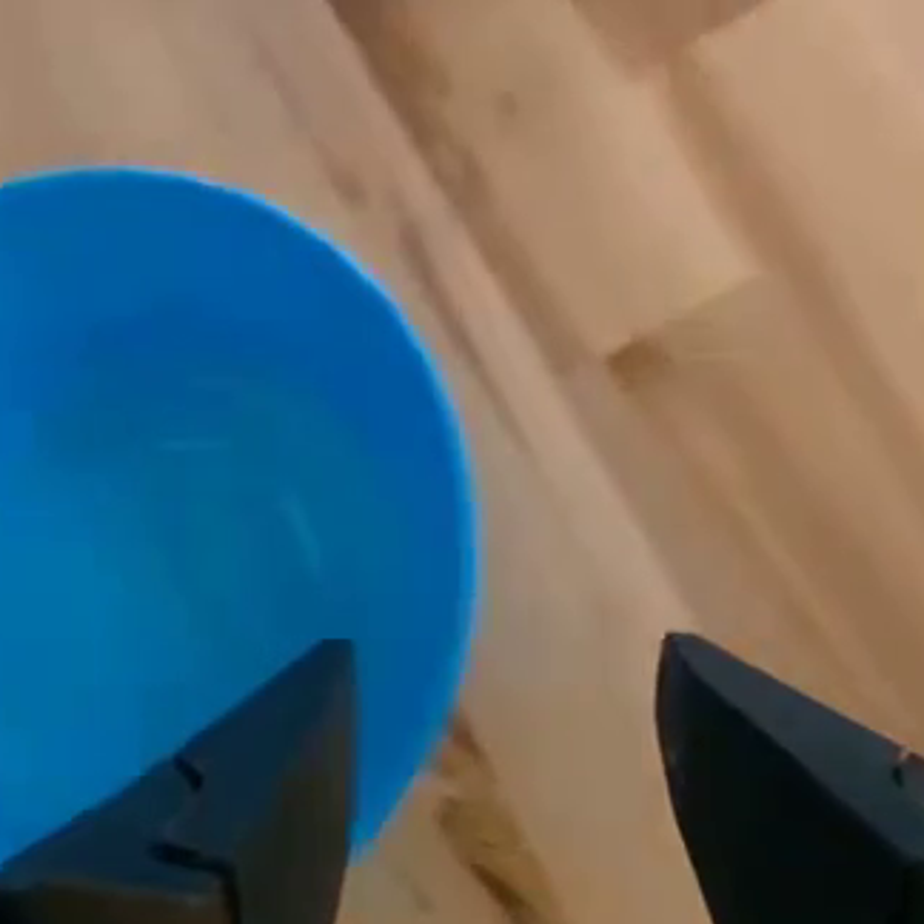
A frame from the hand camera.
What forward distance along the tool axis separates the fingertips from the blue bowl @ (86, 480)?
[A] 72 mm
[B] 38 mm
A
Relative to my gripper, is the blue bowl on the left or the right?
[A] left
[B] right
A
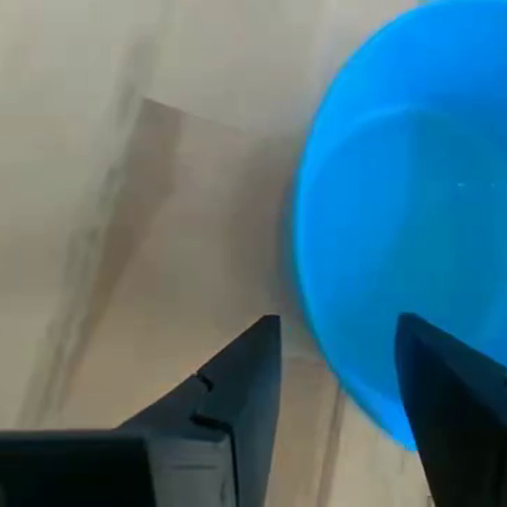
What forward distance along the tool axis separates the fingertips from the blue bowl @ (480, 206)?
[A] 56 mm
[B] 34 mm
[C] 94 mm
A
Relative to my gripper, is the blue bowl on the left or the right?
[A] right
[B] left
A
